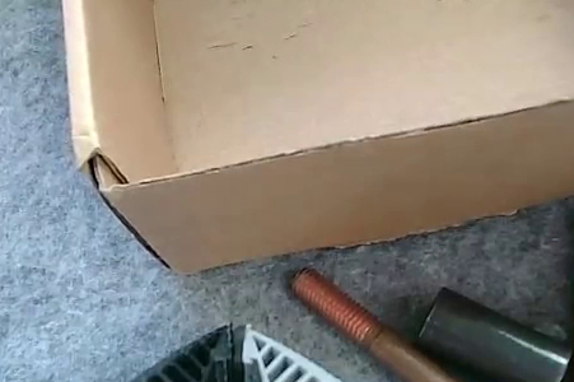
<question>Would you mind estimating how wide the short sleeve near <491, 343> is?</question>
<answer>15 mm</answer>
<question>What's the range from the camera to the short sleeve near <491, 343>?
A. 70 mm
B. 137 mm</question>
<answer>B</answer>
